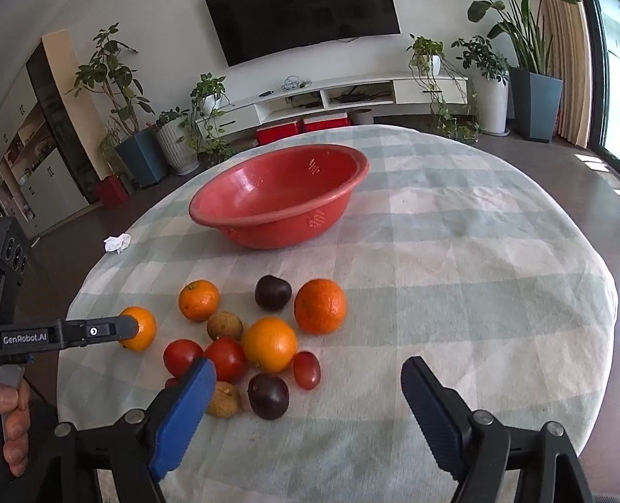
is the surface at (188, 354) more distant from the lens than the surface at (520, 134)
no

is the surface at (119, 85) more distant from the lens than the surface at (379, 466)
yes

is the surface at (81, 178) more distant from the lens than the surface at (209, 83)
yes

